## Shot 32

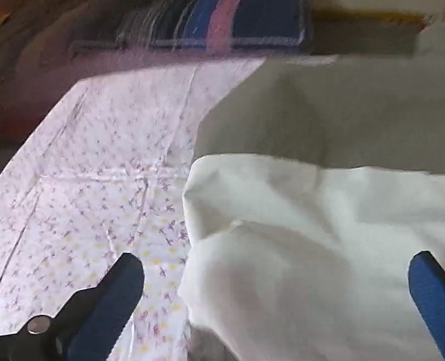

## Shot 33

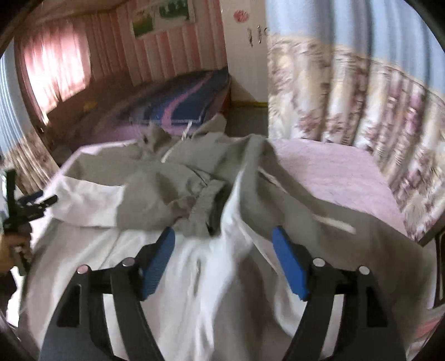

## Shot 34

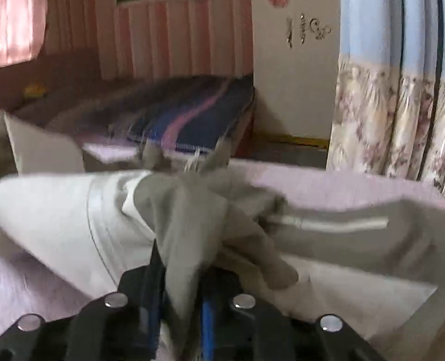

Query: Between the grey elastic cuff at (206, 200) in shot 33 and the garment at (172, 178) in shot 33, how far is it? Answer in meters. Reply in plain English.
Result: About 0.077 meters.
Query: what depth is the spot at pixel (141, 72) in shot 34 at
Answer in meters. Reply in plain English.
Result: 3.390 meters.
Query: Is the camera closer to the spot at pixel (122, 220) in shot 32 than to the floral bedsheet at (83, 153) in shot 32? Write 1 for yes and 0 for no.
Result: 1
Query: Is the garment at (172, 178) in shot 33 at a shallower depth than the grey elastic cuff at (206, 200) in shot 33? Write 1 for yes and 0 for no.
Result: 0
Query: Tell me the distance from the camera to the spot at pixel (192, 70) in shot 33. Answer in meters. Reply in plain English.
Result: Roughly 2.576 meters.
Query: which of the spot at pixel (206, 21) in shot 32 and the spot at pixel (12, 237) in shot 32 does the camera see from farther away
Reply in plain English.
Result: Farther: the spot at pixel (206, 21) in shot 32
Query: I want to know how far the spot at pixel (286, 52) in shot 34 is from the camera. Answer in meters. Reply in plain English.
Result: The depth is 2.391 meters.
